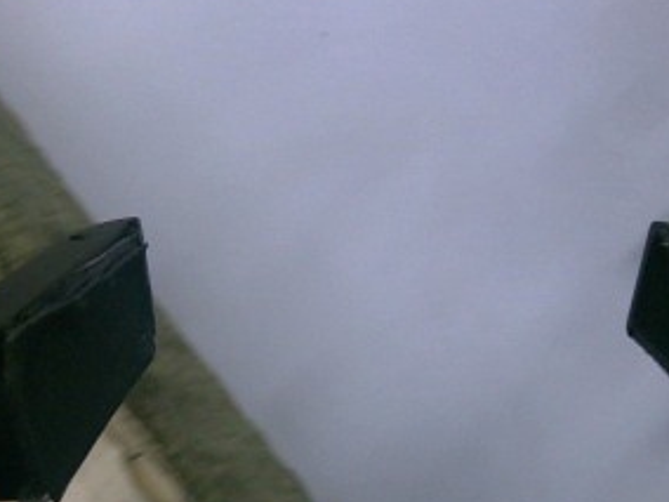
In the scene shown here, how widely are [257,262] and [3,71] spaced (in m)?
0.162

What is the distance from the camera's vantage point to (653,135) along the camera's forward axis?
0.870 feet

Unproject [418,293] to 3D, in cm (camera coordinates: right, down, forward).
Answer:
(3.9, 2.0, 23.8)

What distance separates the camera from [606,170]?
0.259m

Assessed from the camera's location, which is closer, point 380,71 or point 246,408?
point 246,408

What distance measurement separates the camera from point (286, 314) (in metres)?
0.232

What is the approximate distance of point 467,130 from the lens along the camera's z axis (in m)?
0.261

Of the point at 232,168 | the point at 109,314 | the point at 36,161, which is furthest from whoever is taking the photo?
the point at 232,168

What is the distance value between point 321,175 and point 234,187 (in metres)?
0.042

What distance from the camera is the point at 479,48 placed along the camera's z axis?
27.4 cm

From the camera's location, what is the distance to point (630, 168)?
0.260 m

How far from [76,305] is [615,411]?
236 mm

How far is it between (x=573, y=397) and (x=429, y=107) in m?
0.158

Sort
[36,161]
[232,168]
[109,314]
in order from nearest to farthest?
1. [109,314]
2. [36,161]
3. [232,168]

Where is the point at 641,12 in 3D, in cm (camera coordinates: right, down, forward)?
(17.8, -13.7, 28.5)

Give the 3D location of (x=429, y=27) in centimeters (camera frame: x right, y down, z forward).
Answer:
(5.2, -12.2, 27.6)

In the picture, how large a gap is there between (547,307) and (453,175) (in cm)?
7.9

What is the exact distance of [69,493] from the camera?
18.6 cm

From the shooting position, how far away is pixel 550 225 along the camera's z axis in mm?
250

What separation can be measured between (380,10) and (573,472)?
0.820 ft

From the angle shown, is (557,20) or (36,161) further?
(557,20)

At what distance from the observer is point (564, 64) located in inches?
10.79

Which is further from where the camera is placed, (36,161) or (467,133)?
(467,133)
